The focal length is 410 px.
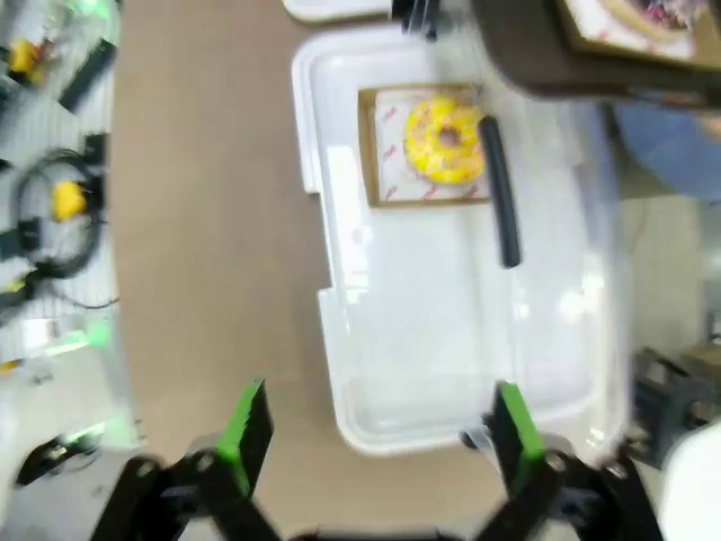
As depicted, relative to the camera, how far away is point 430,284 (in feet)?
1.386

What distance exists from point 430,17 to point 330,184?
0.694 ft

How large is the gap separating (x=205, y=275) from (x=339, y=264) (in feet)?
0.506

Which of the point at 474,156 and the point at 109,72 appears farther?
the point at 109,72

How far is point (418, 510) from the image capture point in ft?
1.450

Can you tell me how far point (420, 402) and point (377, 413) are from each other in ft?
0.156

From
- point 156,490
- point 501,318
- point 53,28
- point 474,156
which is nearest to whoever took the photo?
point 156,490

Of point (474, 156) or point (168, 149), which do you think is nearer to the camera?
point (474, 156)

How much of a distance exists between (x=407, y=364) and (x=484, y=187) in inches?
8.03

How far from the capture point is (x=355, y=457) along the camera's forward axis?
44.0 centimetres

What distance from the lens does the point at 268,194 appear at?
0.432 meters

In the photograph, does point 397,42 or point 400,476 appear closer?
point 397,42

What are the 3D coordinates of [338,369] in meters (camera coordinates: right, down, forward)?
(-0.023, 0.089, 0.409)

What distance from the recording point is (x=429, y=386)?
1.392ft

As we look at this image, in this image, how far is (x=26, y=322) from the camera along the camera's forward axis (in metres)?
0.587

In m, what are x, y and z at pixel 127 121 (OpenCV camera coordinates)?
(-0.300, -0.206, 0.435)

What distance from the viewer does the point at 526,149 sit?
414 mm

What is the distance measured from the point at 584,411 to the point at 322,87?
1.558 feet

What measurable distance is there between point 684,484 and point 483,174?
0.585 metres

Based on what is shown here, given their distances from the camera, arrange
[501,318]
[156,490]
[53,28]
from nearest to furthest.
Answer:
[156,490] < [501,318] < [53,28]

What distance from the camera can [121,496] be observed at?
7.8 centimetres

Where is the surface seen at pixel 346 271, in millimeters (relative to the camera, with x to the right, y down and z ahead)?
(-16, -11, 422)

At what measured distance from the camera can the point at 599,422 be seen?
0.416 metres
